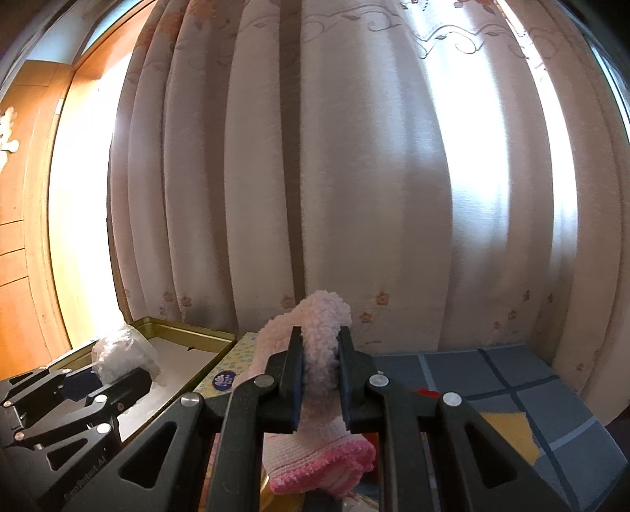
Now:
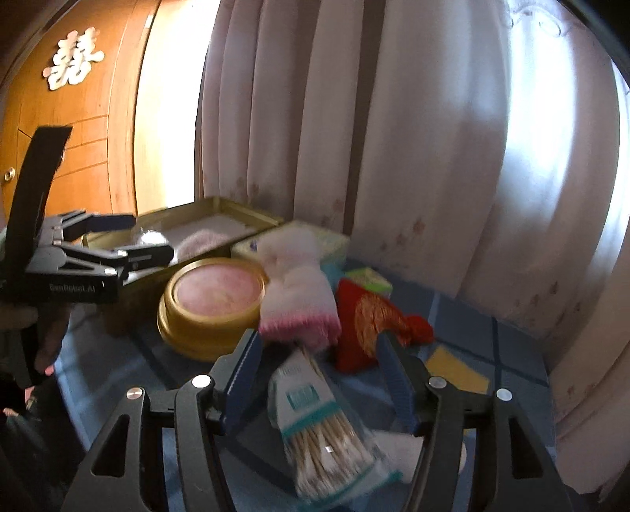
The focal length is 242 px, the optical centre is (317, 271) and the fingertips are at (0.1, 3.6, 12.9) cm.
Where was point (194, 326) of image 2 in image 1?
out of view
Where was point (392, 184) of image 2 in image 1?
[344, 262]
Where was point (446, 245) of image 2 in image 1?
[416, 306]
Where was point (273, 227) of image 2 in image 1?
[230, 345]
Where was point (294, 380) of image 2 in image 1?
out of view
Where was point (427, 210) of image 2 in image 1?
[387, 277]
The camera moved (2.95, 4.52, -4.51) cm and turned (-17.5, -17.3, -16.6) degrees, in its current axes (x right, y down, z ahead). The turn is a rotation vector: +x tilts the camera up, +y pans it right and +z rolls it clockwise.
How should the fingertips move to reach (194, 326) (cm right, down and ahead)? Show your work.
In image 1: out of view, so can't triangulate
Depth: about 15.7 cm
Right of the camera: about -9.0 cm
Down from the camera: about 4.0 cm
From the fingertips = (right, down, depth) - fingertips = (-9.0, 4.0, 15.7) - (0.1, 3.6, 12.9) = (-9.1, 0.4, 2.8) cm
Between the fingers? no
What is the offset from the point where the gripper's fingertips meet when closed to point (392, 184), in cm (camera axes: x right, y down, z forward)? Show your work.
In image 1: (344, 262)
Lens distortion: too large to triangulate
Depth: about 30.7 cm
Right of the camera: about 10.3 cm
Down from the camera: about -11.9 cm
From the fingertips = (right, down, depth) - fingertips = (10.3, -11.9, 30.7) - (0.1, 3.6, 12.9) = (10.2, -15.5, 17.8) cm
Between the fingers? no
